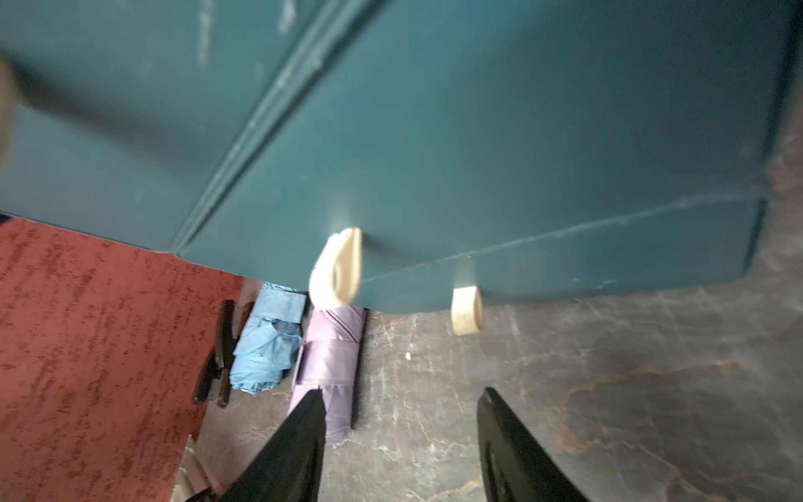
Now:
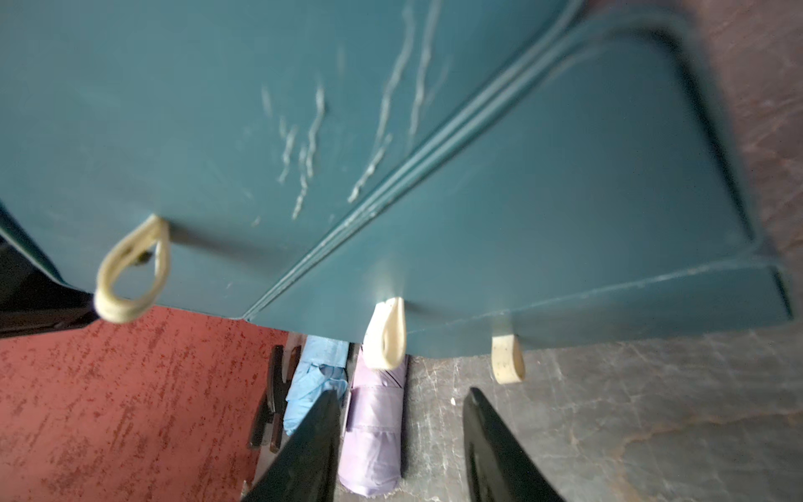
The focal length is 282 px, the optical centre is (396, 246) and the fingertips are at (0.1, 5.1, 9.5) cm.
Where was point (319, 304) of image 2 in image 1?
[262, 233]
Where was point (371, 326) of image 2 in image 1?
[322, 259]
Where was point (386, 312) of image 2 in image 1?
[340, 243]
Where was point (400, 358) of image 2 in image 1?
[354, 300]
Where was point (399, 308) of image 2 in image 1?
[355, 240]
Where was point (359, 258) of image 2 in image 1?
[303, 158]
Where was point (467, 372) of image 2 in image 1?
[425, 327]
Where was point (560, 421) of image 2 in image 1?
[511, 374]
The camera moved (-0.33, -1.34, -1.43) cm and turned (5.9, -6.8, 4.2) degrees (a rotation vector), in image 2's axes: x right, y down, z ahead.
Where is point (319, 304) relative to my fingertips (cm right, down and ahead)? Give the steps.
In image 1: (262, 233)
Lens distortion: small, but non-square pixels can throw off triangulation
Depth ≈ 11.8 cm
Right of the camera = (x - centre x) · depth / focal length = (319 - 396) · 11.8 / 282 = -3.2 cm
Down from the camera = (y - centre y) · depth / focal length = (304 - 246) · 11.8 / 282 = 2.4 cm
Offset = (right, down, depth) - fingertips = (-3.2, 2.4, 11.8) - (0.1, 5.1, 9.5) = (-3.3, -2.7, 2.3) cm
Is that point where the fingertips would close? no
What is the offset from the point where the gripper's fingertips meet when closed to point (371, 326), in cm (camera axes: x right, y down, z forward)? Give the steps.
In image 1: (322, 259)
Lens distortion: small, but non-square pixels can throw off triangulation
Depth ≈ 10.3 cm
Right of the camera = (x - centre x) · depth / focal length = (371 - 396) · 10.3 / 282 = -0.9 cm
Down from the camera = (y - centre y) · depth / focal length = (326 - 246) · 10.3 / 282 = 2.9 cm
Offset = (right, down, depth) - fingertips = (-0.9, 2.9, 10.3) - (0.1, 5.1, 9.5) = (-1.0, -2.2, 0.8) cm
Is that point where the fingertips would close? no
